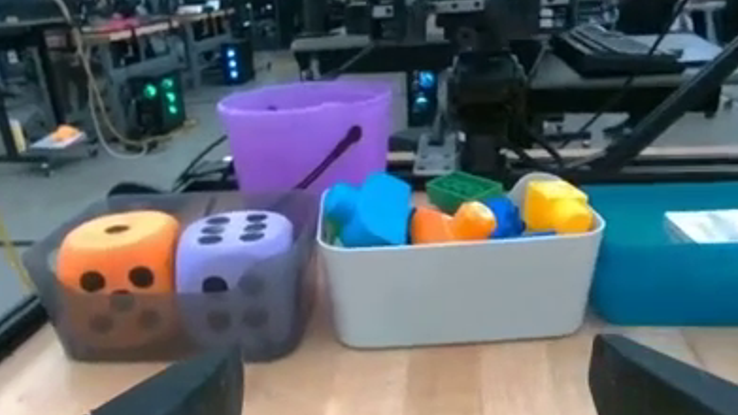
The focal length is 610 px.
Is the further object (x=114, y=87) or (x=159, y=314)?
(x=114, y=87)

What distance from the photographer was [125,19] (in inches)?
174.29

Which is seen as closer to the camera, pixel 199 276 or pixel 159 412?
pixel 159 412

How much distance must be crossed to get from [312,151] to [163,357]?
23.6 cm

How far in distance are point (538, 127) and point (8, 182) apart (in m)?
3.856

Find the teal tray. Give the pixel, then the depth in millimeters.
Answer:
(729, 282), 414 millimeters

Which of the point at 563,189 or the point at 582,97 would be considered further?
the point at 582,97

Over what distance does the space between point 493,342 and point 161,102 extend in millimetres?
4610

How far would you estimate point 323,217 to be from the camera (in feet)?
1.468

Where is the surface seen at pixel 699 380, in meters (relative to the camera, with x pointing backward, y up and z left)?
(-0.083, -0.024, -0.045)

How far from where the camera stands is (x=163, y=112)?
4.661 m

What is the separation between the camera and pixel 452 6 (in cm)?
54.9

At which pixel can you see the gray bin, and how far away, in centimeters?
[455,289], 40.7 centimeters

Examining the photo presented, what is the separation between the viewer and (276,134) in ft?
1.870

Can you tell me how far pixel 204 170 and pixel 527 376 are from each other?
55.4 centimetres

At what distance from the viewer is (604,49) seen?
105.5cm

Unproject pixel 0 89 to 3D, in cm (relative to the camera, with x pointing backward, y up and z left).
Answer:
(-403.2, 78.0, 244.2)

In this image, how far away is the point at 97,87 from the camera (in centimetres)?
441.0

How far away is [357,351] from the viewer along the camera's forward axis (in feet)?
1.403
